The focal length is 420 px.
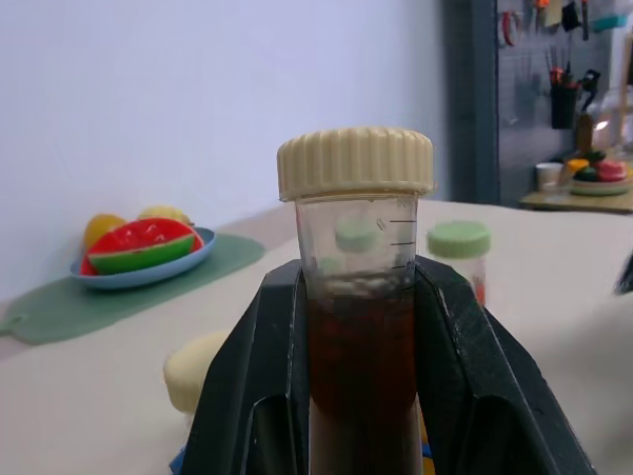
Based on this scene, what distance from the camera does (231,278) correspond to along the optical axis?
53.0 cm

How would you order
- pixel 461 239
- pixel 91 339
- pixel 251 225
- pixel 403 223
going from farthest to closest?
pixel 251 225, pixel 91 339, pixel 461 239, pixel 403 223

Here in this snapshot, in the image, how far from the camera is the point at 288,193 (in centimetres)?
8.2

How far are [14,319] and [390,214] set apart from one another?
56.9cm

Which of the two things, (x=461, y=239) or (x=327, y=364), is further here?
(x=461, y=239)

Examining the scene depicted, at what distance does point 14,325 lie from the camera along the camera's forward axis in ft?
1.56

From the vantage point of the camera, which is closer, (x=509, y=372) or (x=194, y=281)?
(x=509, y=372)

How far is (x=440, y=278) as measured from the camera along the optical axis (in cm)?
8.0

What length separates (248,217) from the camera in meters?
0.82

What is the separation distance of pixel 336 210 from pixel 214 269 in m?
0.51

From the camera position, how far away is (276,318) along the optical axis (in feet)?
0.23

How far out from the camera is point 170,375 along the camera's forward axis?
5.77 inches

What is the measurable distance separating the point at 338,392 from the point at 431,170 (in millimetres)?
48

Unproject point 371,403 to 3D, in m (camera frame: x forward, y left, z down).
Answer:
(0.081, -0.011, 0.033)

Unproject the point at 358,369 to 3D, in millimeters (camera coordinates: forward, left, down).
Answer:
(80, -8, 25)

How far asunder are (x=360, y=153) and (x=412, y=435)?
0.191 ft

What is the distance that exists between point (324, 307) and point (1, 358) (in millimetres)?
468

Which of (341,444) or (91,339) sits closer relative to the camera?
(341,444)

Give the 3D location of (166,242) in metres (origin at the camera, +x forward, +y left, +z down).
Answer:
(0.538, 0.194, 0.007)

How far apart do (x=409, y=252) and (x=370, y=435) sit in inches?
1.46

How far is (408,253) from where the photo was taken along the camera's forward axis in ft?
0.27

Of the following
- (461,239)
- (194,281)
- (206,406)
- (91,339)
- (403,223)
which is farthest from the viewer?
(194,281)

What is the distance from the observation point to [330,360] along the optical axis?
0.08 metres
